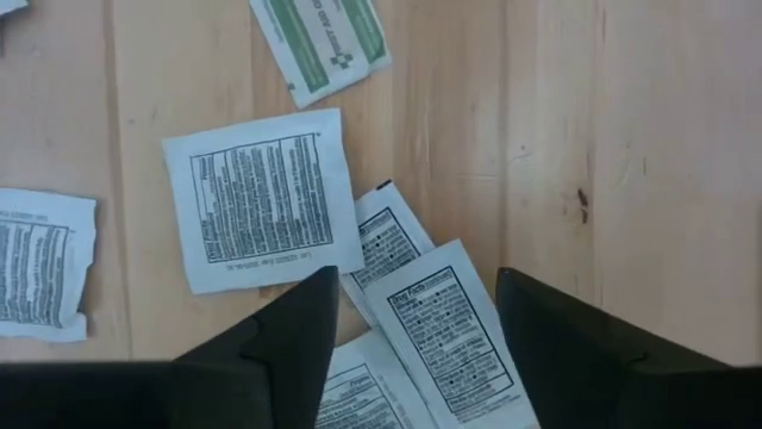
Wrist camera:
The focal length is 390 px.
Operator: How big is the gap between the gripper tips and the long green-striped packet at pixel (324, 33)?
Options: 3.8 cm | 7.7 cm
Robot: 7.7 cm
